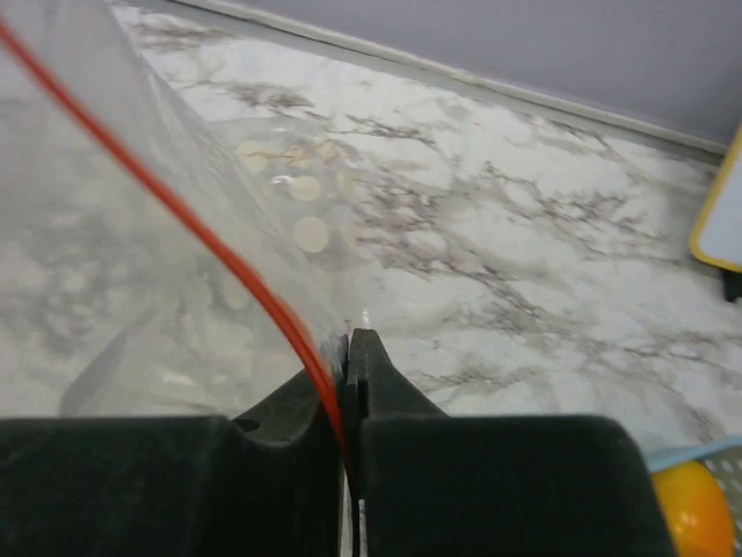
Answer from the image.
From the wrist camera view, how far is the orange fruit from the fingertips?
33.2 cm.
